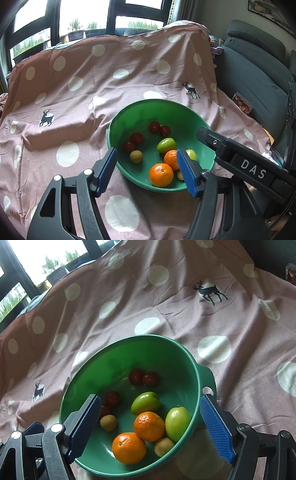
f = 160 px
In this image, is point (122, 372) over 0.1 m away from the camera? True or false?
True.
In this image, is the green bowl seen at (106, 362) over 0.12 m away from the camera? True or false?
True.
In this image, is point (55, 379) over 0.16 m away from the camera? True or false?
True.
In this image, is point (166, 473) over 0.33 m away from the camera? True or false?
False.
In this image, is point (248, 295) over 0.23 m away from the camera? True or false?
True.
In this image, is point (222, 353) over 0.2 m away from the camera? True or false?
True.
